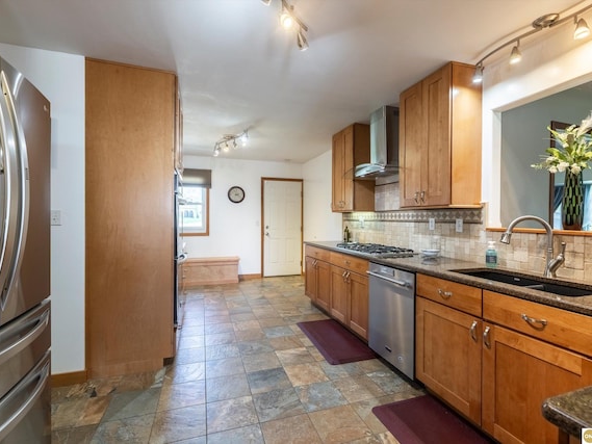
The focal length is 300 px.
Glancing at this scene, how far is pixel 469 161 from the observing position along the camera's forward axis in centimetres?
235

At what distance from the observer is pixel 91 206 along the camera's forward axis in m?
2.41

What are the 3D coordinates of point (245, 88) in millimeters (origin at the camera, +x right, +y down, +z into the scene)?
(-472, -1245, 2860)

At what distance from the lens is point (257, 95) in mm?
2998

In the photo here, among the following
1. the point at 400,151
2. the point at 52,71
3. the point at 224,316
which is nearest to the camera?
the point at 52,71

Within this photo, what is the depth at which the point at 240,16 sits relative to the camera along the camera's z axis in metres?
1.81

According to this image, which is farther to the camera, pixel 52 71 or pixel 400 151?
pixel 400 151

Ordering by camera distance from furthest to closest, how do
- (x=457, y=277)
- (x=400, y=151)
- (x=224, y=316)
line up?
1. (x=224, y=316)
2. (x=400, y=151)
3. (x=457, y=277)

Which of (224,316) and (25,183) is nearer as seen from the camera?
(25,183)

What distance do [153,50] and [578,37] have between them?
2.68 m

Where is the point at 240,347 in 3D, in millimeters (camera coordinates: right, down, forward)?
(-526, 1212, 2946)

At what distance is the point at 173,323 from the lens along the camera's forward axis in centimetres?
263

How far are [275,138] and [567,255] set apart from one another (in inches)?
148

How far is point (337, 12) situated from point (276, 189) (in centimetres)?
473

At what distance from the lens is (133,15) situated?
186 centimetres

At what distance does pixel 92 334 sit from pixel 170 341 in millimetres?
568

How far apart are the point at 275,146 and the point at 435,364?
158 inches

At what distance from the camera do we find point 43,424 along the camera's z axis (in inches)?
56.5

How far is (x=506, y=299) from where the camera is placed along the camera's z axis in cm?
150

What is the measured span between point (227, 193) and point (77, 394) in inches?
169

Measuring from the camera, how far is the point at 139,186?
98.6 inches

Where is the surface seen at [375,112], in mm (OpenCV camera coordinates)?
(901, -1239, 3405)

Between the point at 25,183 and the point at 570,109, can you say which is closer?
the point at 25,183
